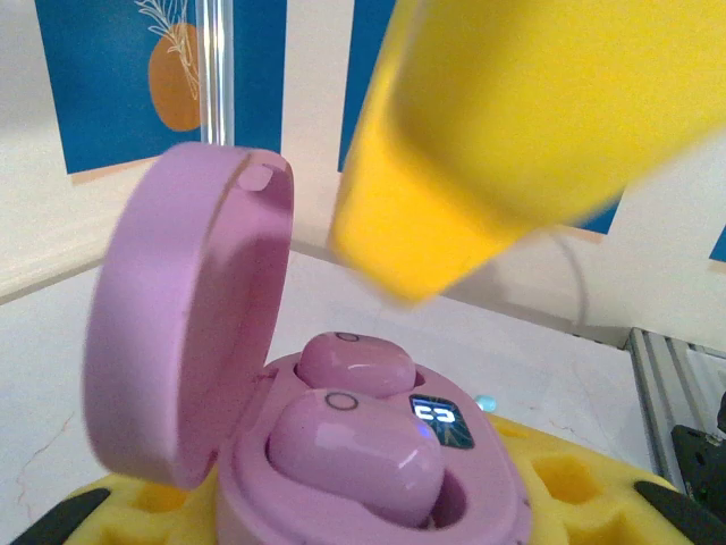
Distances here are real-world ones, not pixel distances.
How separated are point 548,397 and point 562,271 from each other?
9.44 inches

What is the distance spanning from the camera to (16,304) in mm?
520

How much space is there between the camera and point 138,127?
658 mm

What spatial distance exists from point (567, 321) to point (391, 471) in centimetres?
71.0

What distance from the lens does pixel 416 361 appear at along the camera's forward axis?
1.692ft

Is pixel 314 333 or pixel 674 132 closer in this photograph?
pixel 674 132

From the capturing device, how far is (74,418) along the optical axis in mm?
384

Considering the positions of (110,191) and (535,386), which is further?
(110,191)

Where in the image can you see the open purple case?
[193, 329]

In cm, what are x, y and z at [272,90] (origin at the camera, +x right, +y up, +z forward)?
(-15.2, 29.8, 73.7)

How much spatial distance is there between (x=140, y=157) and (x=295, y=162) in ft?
0.797

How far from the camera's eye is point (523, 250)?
670 millimetres

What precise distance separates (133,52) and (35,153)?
0.650ft

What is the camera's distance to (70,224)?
1.949 feet

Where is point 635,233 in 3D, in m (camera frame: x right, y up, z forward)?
(0.369, 0.050, 0.601)

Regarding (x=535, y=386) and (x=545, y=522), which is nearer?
(x=545, y=522)

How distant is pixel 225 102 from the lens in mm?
768

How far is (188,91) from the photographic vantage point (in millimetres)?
729
